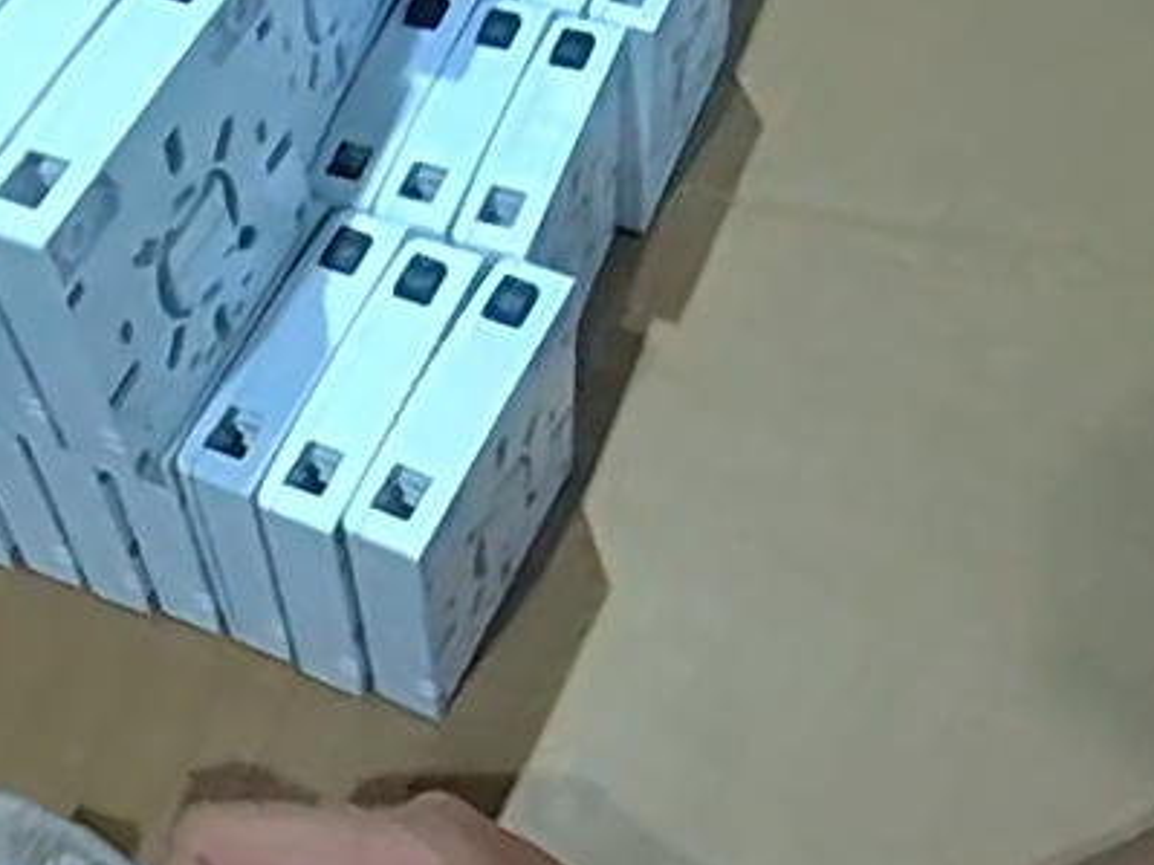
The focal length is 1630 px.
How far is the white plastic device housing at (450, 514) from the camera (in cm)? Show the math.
Edge pixels: (570, 277), (371, 682)
Actual size ≈ 11.3 cm
Size in pixels = sqrt((570 - 371)^2 + (682 - 277)^2) = 451 px
Distance = focal length * actual size / size in pixels = 1630 * 11.3 / 451 = 40.8 cm
